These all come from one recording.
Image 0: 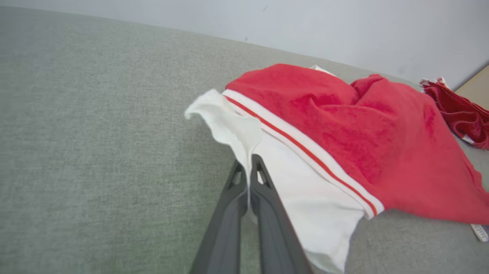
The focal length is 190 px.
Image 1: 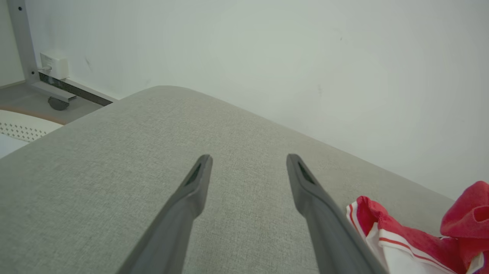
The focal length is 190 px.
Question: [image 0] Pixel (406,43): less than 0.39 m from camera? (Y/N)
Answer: N

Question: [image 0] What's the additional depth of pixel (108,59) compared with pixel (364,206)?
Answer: ~0.063 m

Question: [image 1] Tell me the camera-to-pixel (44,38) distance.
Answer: ~0.727 m

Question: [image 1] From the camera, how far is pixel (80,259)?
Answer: ~0.129 m

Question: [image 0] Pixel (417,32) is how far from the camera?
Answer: ~0.668 m

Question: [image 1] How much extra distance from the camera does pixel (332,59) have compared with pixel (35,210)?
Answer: ~0.457 m

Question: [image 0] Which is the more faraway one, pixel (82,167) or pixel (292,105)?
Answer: pixel (292,105)

